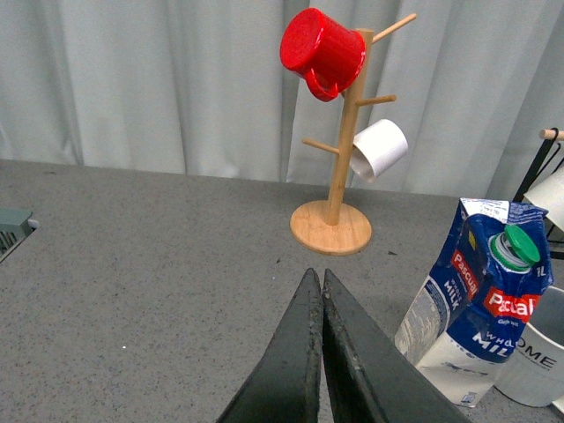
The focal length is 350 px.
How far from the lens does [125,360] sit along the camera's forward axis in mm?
357

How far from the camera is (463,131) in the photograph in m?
0.600

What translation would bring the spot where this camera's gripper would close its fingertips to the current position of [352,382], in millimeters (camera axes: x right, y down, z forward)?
(3, 13, -35)

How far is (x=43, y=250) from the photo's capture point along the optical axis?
0.484m

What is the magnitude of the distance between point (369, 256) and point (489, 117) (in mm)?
315

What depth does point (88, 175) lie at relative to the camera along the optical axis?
0.654 metres

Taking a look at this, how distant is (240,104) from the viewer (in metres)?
0.594

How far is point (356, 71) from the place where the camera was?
38.8 centimetres

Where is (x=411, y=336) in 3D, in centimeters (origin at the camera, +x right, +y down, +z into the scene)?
(13.4, 12.4, 36.4)

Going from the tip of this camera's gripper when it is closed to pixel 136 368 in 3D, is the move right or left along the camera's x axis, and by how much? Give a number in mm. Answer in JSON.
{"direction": "left", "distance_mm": 157}

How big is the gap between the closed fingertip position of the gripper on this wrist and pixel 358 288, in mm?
381

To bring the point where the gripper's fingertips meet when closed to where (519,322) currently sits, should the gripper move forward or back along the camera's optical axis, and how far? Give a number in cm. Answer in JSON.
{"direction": "forward", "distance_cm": 14.0}

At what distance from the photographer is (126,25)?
535 mm

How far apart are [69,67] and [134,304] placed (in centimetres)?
42.8

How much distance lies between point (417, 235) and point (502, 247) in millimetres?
331

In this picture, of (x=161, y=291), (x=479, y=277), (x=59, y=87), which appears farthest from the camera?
(x=59, y=87)

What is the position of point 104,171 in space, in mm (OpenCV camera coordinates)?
(-340, -88, 670)

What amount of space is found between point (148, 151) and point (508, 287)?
0.608 m

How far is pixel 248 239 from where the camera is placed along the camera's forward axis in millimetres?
532

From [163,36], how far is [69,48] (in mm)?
159

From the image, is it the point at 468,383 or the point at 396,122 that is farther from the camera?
the point at 396,122

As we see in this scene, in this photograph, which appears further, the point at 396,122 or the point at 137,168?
the point at 137,168

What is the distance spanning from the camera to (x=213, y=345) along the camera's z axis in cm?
38.0

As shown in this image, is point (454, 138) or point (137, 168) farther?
point (137, 168)

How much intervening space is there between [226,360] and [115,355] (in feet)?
0.376

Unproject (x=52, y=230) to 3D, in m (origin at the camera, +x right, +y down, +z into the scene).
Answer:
(-0.342, 0.020, 0.520)

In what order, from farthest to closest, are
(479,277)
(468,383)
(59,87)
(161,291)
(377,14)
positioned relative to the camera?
(59,87) > (377,14) > (161,291) > (468,383) > (479,277)
